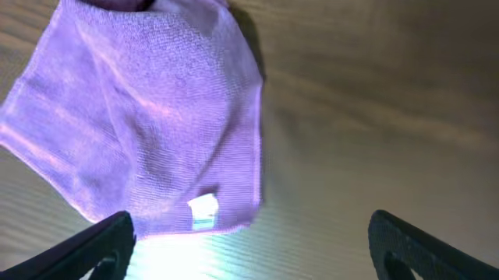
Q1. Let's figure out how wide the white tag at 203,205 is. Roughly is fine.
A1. 22 mm

